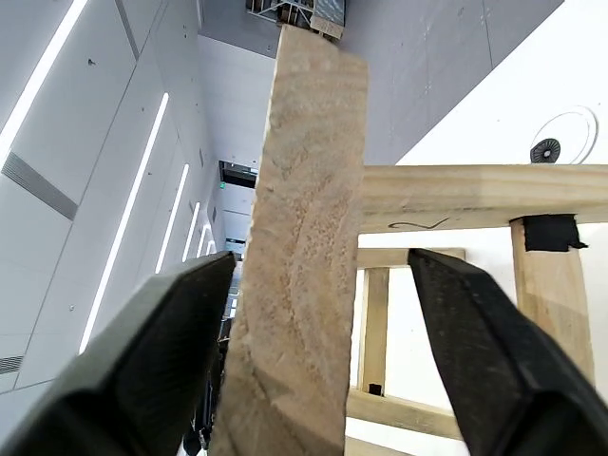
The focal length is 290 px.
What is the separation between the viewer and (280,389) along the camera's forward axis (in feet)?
0.222

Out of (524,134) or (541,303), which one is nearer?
(541,303)

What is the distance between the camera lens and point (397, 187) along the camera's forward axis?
99 millimetres

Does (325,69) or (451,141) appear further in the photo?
(451,141)

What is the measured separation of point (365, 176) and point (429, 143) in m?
0.355

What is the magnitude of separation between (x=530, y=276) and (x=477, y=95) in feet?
0.999

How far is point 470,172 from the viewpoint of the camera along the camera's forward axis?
0.345 ft

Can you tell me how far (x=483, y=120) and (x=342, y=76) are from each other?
294mm

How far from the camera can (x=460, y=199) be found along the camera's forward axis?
10.2 cm

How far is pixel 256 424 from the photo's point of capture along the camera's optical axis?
65mm

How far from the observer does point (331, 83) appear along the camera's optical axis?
0.093 metres

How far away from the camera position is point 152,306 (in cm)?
6.2

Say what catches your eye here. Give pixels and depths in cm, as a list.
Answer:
- board (304, 238): 8.1 cm

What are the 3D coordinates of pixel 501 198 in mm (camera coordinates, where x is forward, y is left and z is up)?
(104, -67, 16)

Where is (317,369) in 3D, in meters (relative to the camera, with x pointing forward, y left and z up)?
(0.071, -0.001, -0.031)

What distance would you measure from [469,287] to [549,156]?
24.4 cm

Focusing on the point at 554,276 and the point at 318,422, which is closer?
the point at 318,422

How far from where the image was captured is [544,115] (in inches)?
9.73
